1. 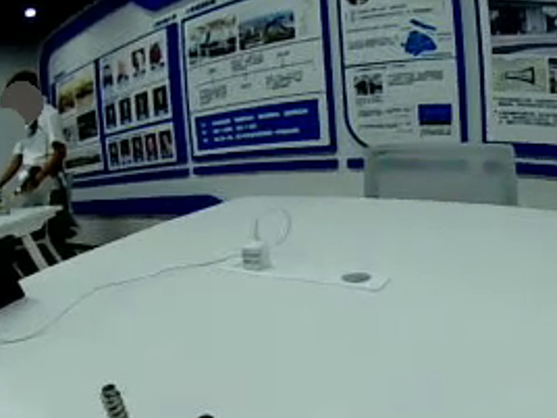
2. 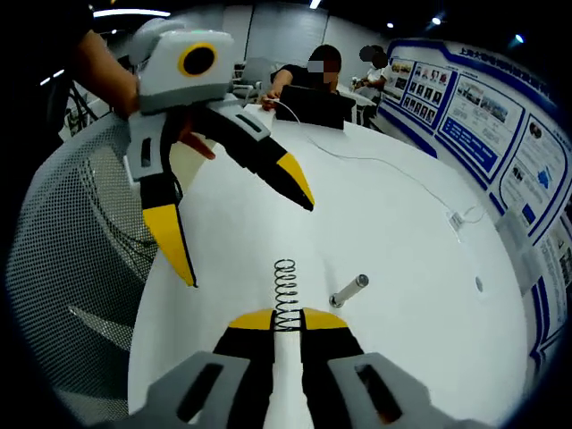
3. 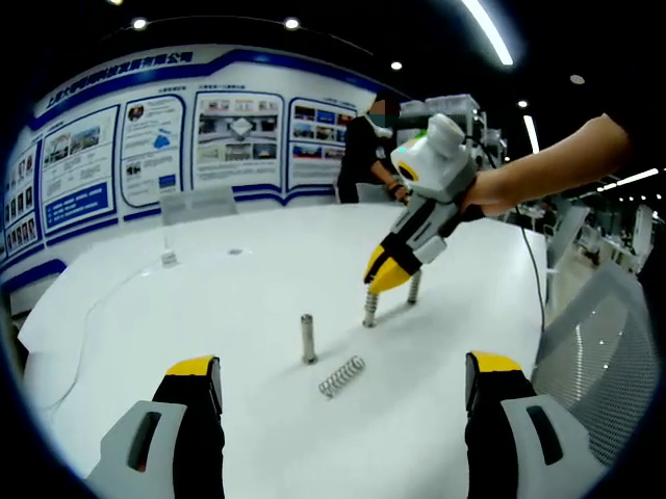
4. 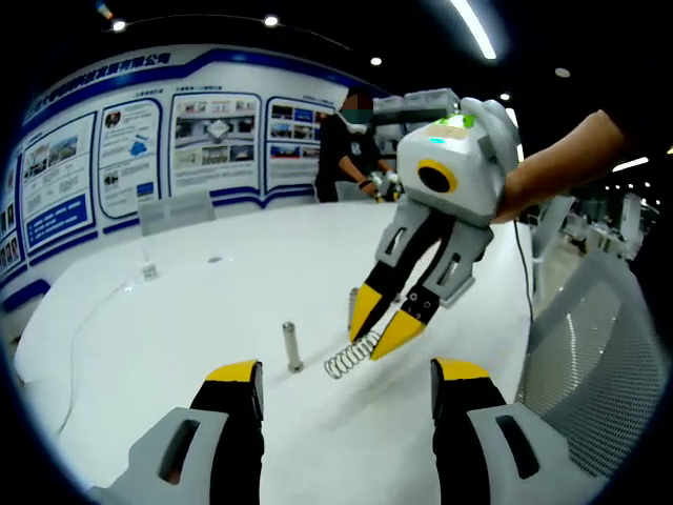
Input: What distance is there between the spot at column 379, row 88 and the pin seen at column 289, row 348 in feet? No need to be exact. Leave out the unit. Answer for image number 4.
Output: 13
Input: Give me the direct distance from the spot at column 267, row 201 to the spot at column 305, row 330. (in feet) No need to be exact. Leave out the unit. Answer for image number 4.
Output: 8
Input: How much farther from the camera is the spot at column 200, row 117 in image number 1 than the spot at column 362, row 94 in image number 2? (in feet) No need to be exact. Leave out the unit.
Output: 3
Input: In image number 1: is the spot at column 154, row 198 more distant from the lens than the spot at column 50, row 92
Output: No.
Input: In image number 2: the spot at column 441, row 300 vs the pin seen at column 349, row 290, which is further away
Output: spot at column 441, row 300
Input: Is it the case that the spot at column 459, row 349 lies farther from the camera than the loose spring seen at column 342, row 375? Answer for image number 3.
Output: Yes.
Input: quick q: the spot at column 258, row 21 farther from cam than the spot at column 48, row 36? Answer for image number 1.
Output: No.
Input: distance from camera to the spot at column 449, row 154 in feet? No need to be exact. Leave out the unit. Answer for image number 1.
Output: 4
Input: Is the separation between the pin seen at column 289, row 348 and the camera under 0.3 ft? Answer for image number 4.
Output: No.
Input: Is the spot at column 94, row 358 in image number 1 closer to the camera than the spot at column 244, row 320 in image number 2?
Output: No.
